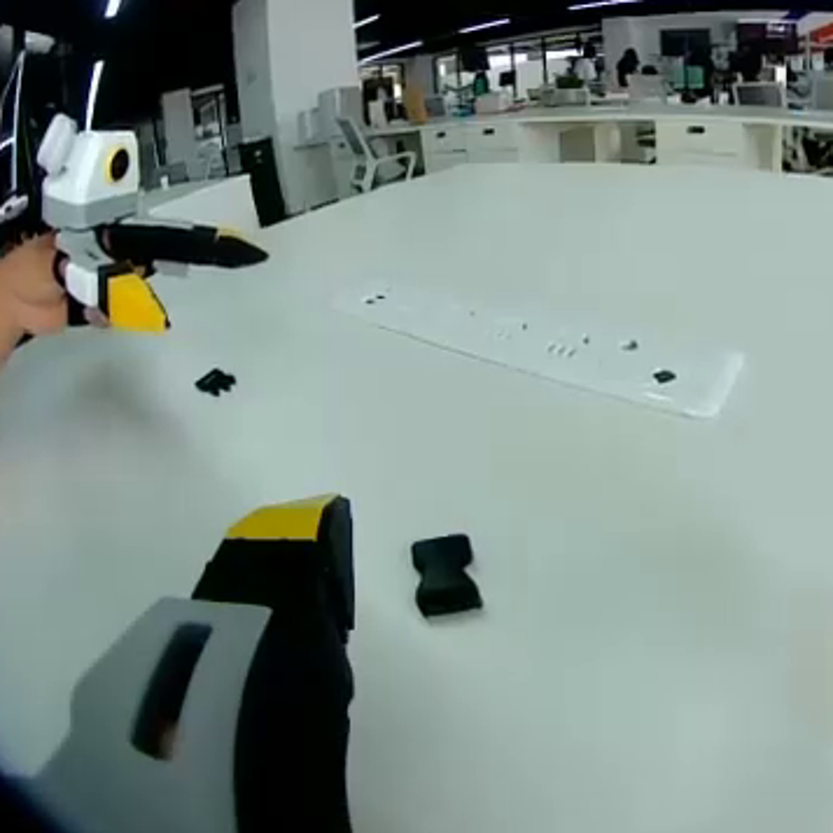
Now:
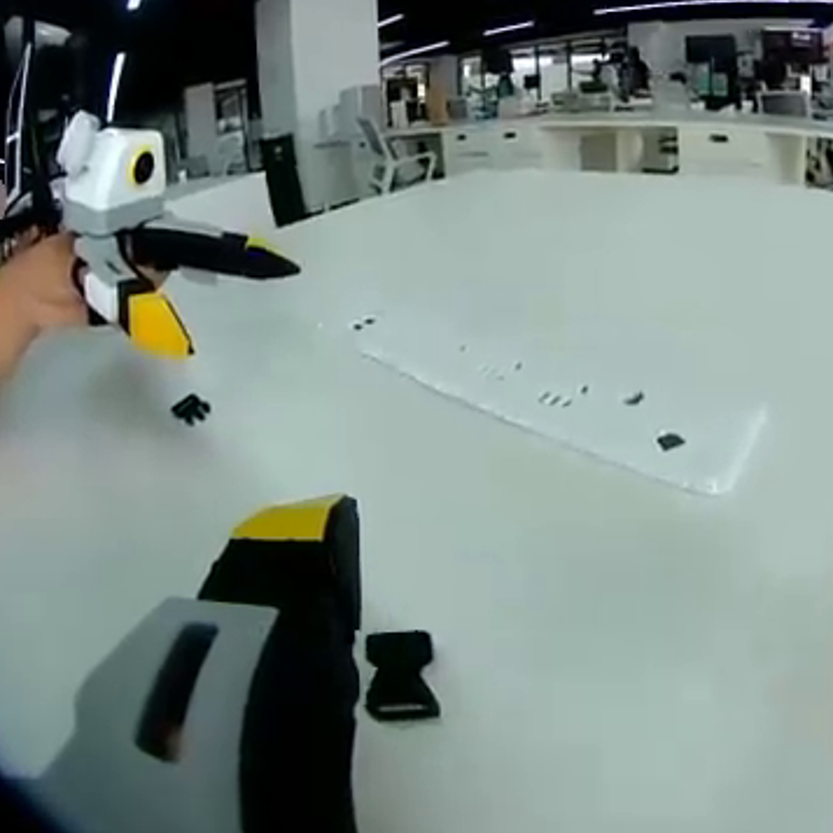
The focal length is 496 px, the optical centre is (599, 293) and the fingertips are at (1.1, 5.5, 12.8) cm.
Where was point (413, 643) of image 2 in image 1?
[454, 545]
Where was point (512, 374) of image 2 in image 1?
[519, 333]
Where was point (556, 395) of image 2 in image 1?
[561, 346]
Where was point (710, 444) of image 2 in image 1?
[697, 377]
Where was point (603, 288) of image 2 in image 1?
[595, 261]
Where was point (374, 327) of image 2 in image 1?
[384, 302]
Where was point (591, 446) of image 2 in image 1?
[590, 384]
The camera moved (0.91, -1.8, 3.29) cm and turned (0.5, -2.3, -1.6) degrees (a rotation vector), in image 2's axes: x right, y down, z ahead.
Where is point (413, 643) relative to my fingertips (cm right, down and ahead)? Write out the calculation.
Same point in image 1: (454, 545)
Lens distortion: too large to triangulate
Estimated depth: about 10.6 cm
Right of the camera: about -5.2 cm
Down from the camera: about 9.8 cm
Offset = (right, down, depth) - fingertips = (-5.2, 9.8, 10.6) - (1.1, 5.5, 12.8) = (-6.3, 4.3, -2.2) cm
Between the fingers? no
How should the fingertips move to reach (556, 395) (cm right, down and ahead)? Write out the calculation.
Same point in image 1: (561, 346)
Lens distortion: small
With the camera's turn undone = (561, 346) rotated by (-0.5, 2.3, 1.6) degrees = (579, 349)
Disparity in y = 349 - 395 = -46 px
Pixels from centre = 349 - 293 = 56 px
Depth = (focal length * move down - pixels from centre * move ahead) / disparity = (496 * (-1.8) - 56 * 3.29) / (-46) = (-892.8 - 184.24) / (-46) = -1077.04 / (-46) = 23.4 cm
Right of the camera = (x - centre x) * depth / focal length = (556 - 599) * 23.4 / 496 = -2.0 cm
Down from the camera = (y - centre y) * depth / focal length = (395 - 293) * 23.4 / 496 = 4.8 cm
Offset = (right, down, depth) - fingertips = (-2.0, 4.8, 23.4) - (1.1, 5.5, 12.8) = (-3.1, -0.7, 10.6) cm
Between the fingers? no
